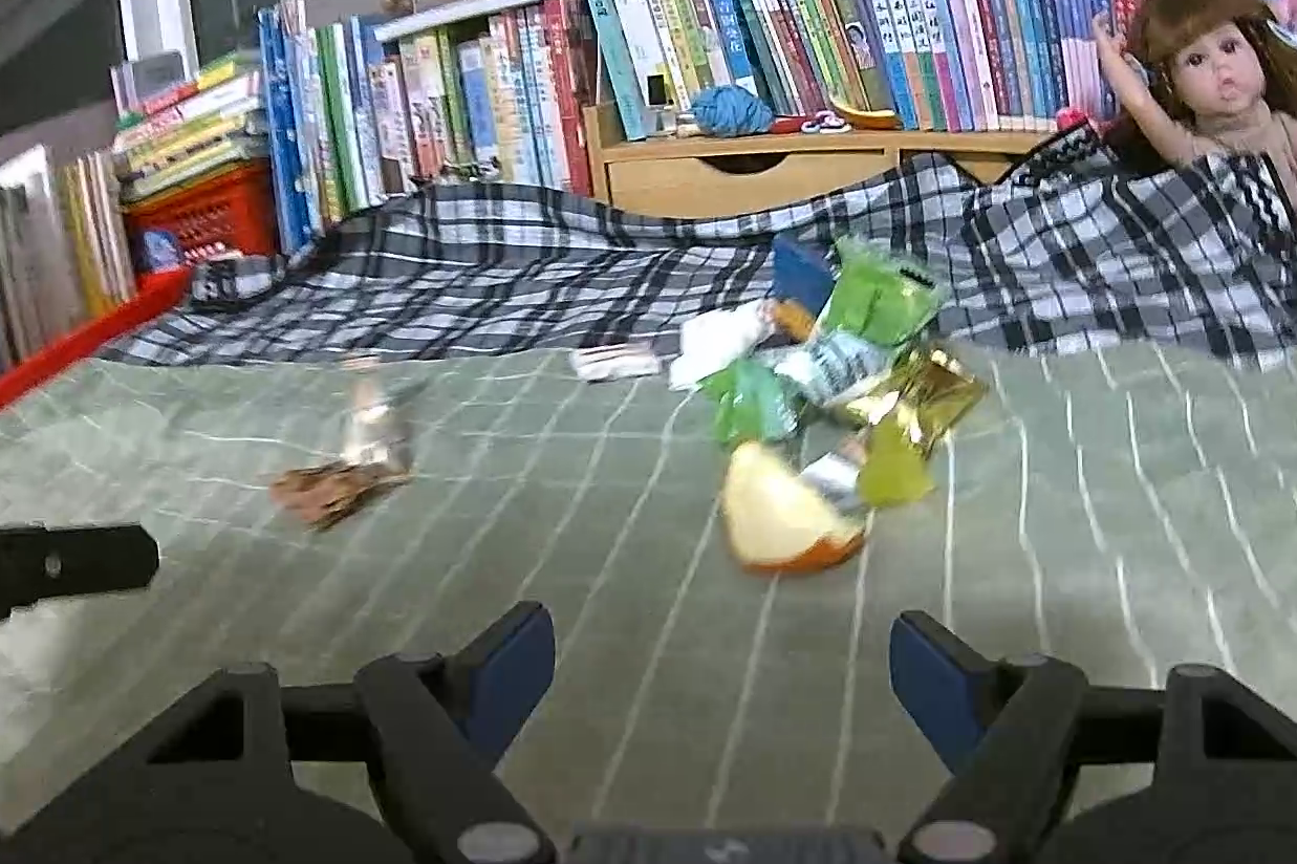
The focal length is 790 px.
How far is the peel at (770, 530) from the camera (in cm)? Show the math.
Real span ~ 3.9 cm
Opposite edges: (741, 566), (810, 485)
Span in the image = sqrt((810 - 741)**2 + (566 - 485)**2) = 106 px
Depth = focal length * real span / span in the image = 790 * 3.9 / 106 = 29.1 cm
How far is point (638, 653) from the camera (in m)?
0.239
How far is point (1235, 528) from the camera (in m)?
0.251
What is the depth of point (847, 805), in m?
0.182
